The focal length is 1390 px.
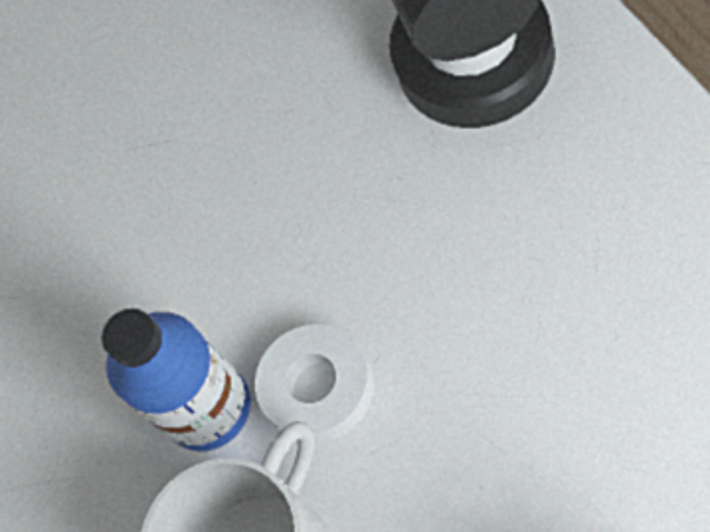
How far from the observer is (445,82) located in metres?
0.90

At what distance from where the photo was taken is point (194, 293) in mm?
922

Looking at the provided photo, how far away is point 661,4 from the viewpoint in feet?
5.54

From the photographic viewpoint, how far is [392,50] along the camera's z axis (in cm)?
92.2

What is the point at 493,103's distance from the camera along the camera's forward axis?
893 mm

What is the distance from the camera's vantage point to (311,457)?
831mm

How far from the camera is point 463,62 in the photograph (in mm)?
887
